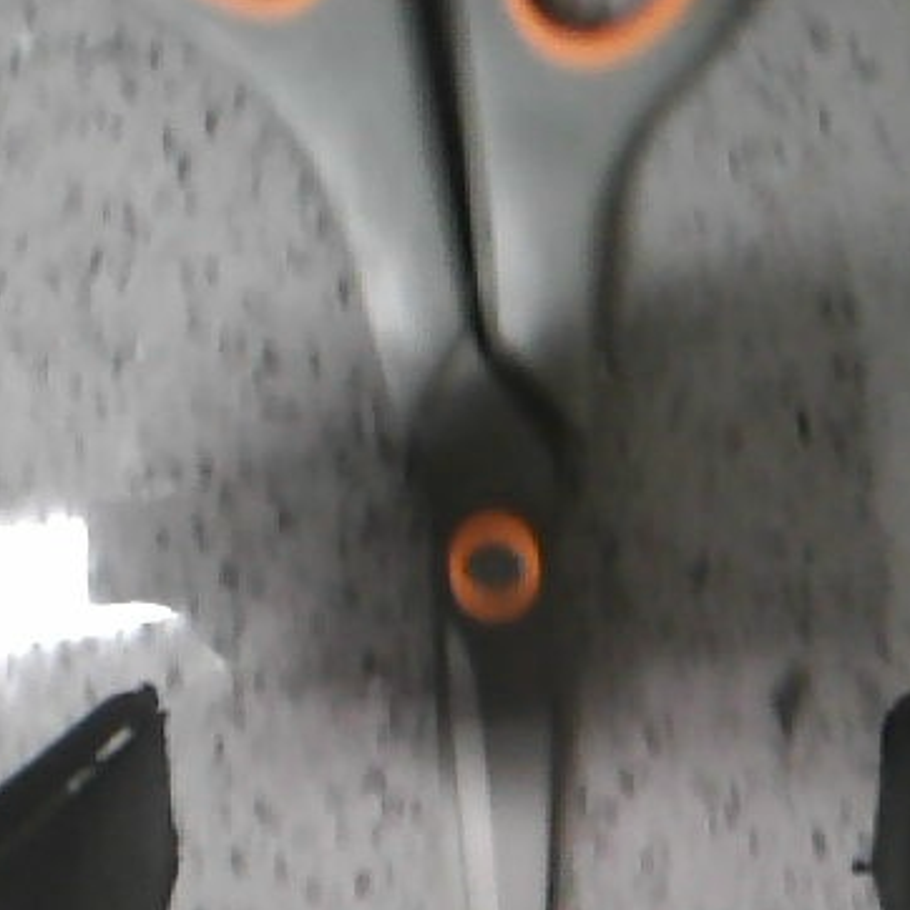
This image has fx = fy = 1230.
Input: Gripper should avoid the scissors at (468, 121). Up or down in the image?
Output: down
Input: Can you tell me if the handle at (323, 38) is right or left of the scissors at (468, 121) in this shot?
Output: left
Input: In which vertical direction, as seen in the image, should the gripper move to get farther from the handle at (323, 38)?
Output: down
